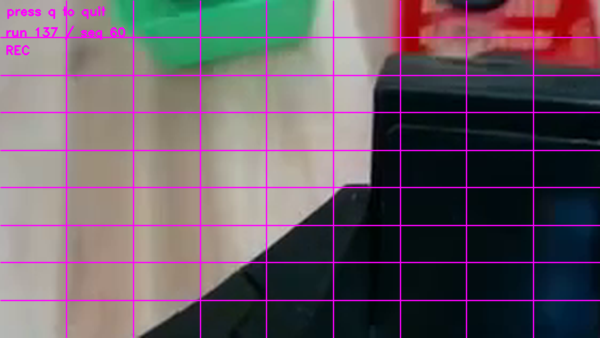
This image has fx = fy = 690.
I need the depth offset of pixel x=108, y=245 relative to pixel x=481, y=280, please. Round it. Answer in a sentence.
Pixel x=108, y=245 sits 28 cm further back.

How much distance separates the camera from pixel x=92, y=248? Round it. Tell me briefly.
38 cm.

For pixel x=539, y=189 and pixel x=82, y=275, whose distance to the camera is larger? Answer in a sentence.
Pixel x=82, y=275 sits farther back.

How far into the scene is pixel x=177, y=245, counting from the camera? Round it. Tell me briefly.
Around 37 cm.

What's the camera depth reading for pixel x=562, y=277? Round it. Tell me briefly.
Somewhere near 9 cm.

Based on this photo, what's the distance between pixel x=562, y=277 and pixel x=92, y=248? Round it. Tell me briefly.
About 32 cm apart.

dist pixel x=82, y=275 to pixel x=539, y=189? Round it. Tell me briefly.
About 32 cm, straight-line.

